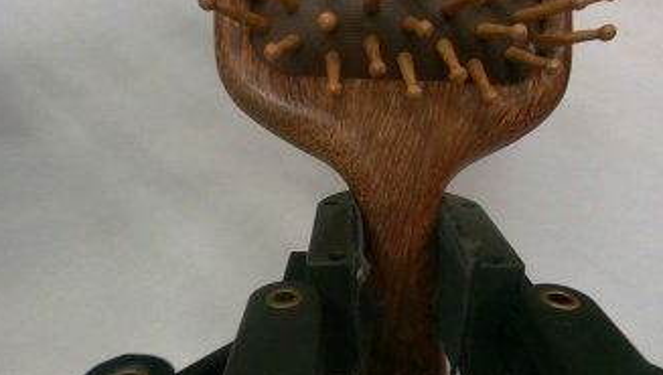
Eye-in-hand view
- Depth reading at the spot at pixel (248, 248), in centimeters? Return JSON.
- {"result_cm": 20.5}
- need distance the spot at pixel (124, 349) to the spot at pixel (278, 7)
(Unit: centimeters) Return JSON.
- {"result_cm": 15.8}
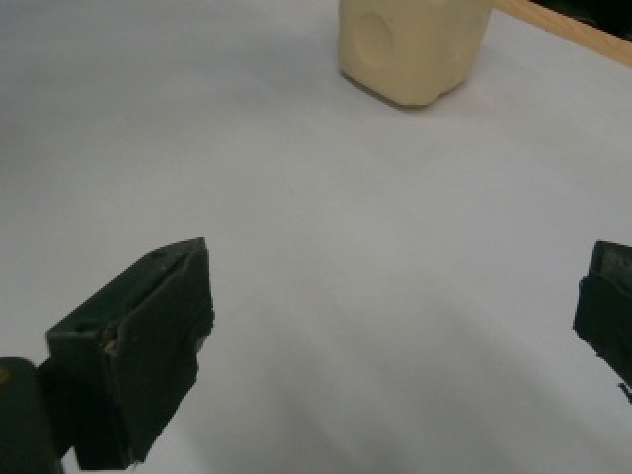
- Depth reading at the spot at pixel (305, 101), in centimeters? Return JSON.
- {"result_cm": 29.6}
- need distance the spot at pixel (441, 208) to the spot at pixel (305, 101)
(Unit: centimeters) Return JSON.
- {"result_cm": 12.5}
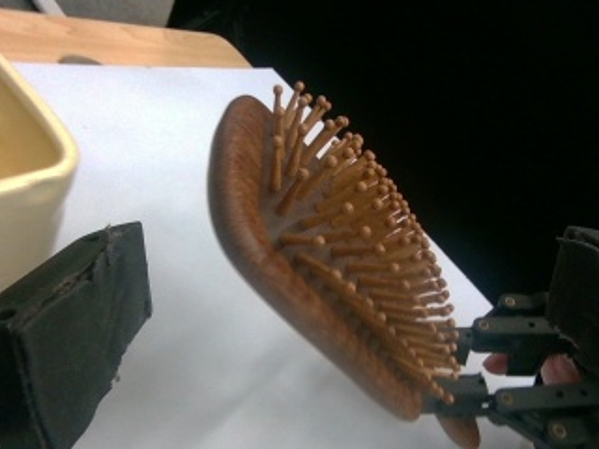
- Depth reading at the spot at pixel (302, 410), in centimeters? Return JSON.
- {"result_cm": 26.3}
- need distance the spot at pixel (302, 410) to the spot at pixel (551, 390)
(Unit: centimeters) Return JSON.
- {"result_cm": 14.8}
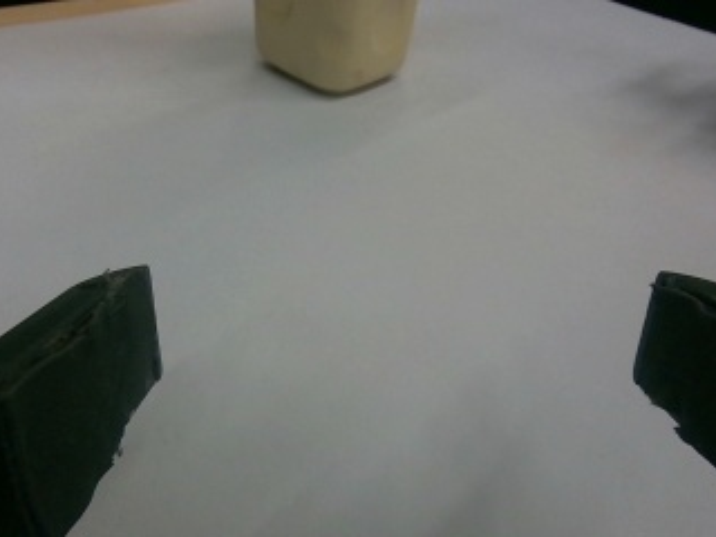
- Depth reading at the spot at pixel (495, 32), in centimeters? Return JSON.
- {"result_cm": 43.8}
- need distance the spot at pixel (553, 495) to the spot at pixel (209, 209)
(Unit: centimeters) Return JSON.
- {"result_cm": 17.0}
